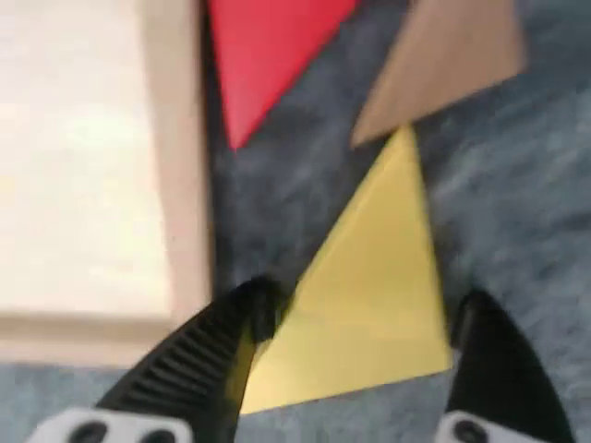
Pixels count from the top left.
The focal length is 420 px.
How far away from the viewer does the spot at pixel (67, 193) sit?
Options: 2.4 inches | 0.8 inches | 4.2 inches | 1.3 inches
4.2 inches

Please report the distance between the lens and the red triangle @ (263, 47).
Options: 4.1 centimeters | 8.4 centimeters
8.4 centimeters

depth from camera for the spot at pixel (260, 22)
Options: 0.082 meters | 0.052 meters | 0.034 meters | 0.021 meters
0.082 meters

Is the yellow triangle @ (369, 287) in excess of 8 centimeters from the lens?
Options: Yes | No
Yes

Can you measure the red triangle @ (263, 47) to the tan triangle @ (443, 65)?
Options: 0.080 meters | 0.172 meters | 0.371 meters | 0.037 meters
0.037 meters

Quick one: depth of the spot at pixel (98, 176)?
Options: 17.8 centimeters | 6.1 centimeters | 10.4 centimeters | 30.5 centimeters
10.4 centimeters

